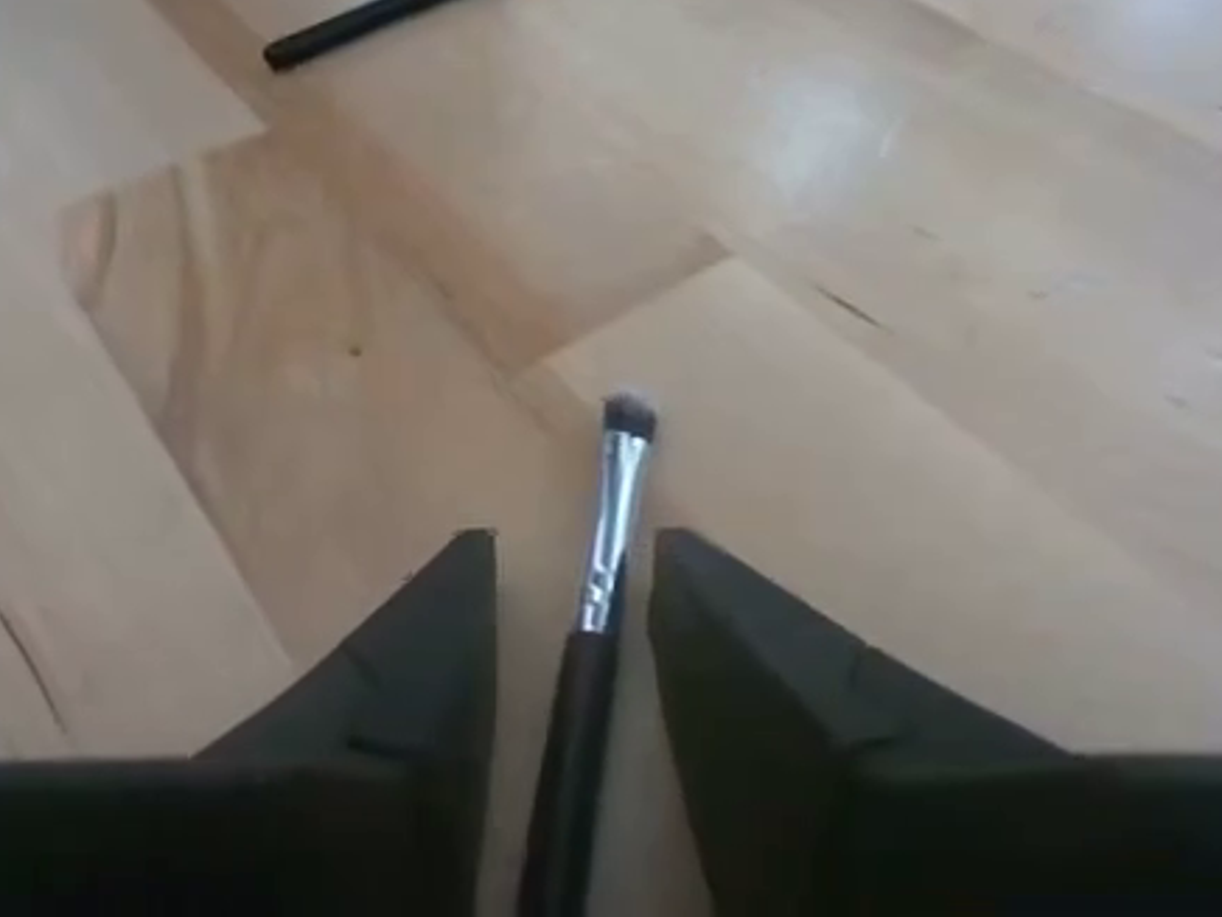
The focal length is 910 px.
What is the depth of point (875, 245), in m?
0.128
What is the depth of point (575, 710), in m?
0.095
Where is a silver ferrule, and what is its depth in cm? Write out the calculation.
Position in the image: (623, 450)
Edge pixels: (599, 631), (627, 437)
Apparent size = √((627 - 599)² + (631 - 437)²) = 196 px
Actual size ≈ 2.4 cm
Depth = focal length · actual size / apparent size = 910 · 2.4 / 196 = 11.1 cm
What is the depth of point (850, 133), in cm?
14.1
